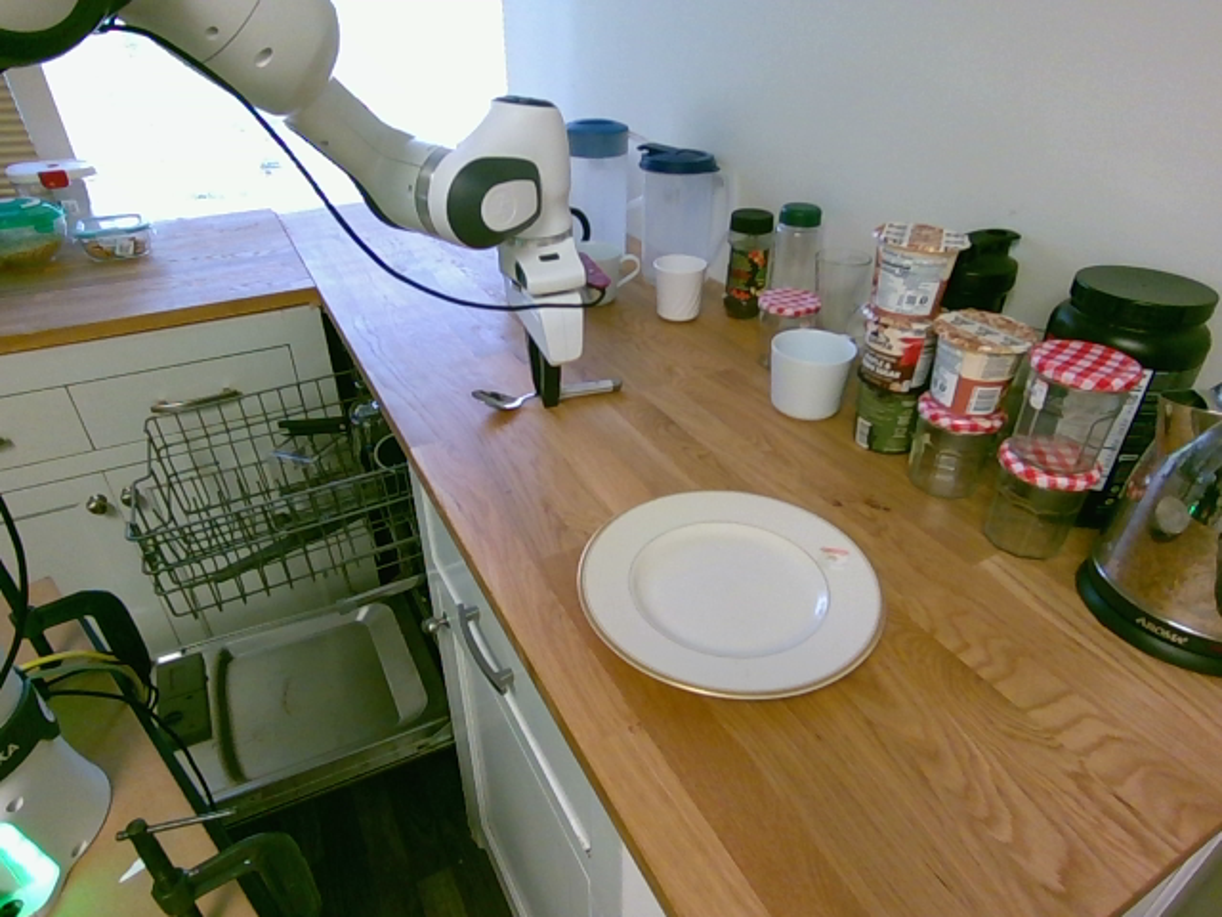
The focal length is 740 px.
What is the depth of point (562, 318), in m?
0.779
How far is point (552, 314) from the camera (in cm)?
77.5
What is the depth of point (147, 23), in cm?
47.4
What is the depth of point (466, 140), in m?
0.704
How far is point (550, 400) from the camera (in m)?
0.904
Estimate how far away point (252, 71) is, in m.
0.513
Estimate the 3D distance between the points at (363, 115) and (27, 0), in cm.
35.2
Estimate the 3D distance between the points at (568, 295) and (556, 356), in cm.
6.6
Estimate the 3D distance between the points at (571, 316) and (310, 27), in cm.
34.9
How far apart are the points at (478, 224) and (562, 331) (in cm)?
14.4
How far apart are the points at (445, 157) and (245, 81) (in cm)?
20.0
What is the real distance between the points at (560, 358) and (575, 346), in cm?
2.1
